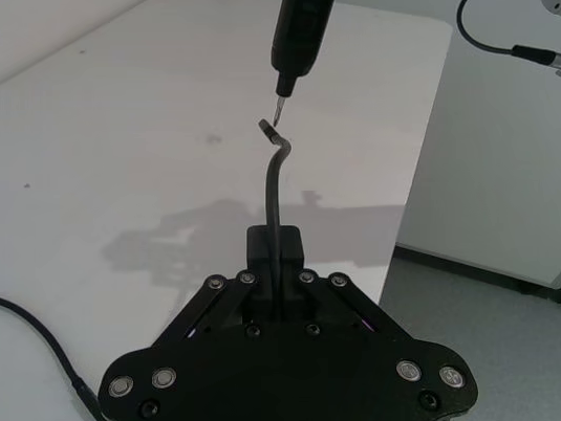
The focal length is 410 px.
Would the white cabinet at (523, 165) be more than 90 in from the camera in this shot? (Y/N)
N
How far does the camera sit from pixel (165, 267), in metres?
0.322 m
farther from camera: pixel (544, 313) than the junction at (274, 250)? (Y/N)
Y
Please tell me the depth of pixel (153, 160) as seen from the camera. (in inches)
16.3 in
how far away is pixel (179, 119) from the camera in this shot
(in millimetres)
466 mm
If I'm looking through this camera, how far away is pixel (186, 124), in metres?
0.462 m
